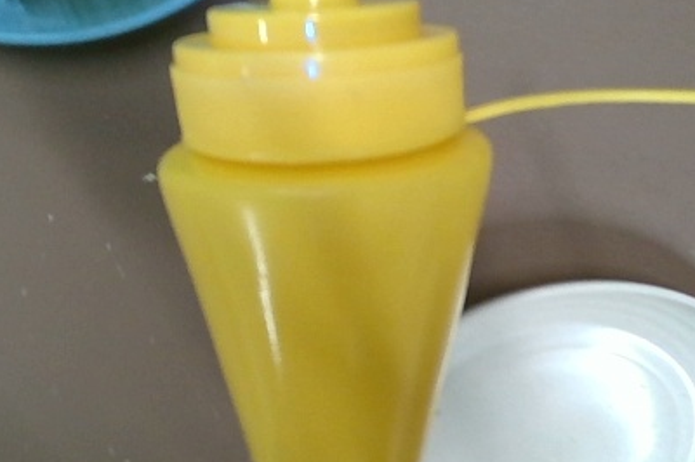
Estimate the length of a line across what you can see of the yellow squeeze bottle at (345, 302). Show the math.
Real size ≈ 4.3 cm
Edges: (214, 342), (467, 266)
Size in the image = √((467 - 214)² + (342 - 266)²) = 264 px
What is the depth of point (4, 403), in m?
0.273
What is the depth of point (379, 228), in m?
0.097
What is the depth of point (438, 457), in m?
0.294
